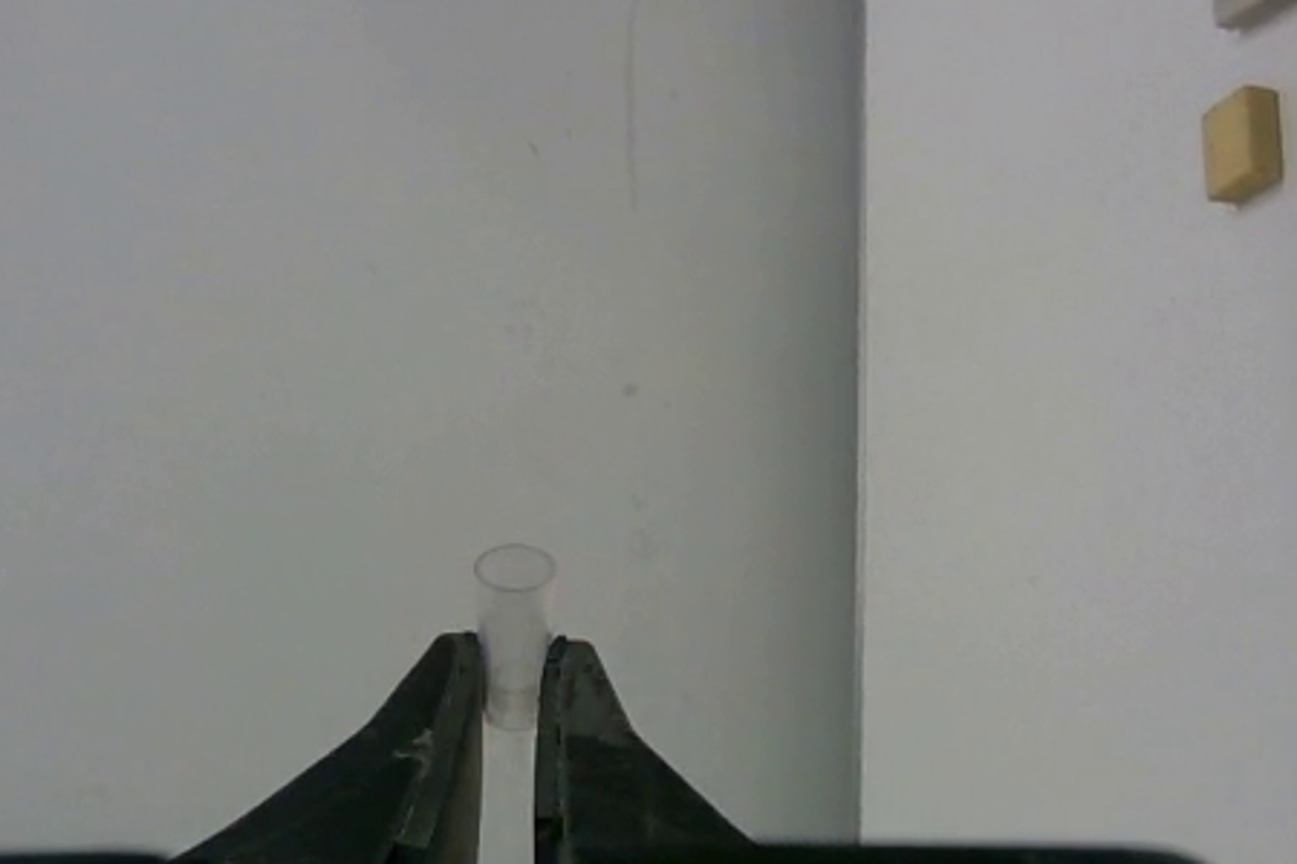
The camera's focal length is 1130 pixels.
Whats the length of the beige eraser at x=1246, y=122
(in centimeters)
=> My estimate is 3.7 centimetres.
